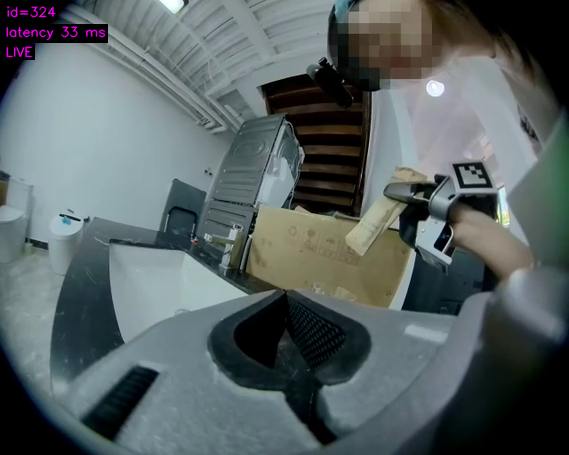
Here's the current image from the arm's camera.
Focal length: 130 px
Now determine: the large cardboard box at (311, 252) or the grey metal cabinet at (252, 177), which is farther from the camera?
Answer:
the grey metal cabinet
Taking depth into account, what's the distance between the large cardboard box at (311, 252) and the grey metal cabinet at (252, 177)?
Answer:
29.0 inches
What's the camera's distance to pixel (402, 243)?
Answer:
11.2 inches
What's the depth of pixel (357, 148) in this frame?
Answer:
59.2 inches
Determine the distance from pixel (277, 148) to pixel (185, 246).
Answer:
35.2 inches
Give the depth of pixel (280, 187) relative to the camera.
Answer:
40.3 inches
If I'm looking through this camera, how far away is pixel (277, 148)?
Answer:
37.4 inches
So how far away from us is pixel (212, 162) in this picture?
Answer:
93.3 inches
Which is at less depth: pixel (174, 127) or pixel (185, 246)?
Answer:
pixel (185, 246)
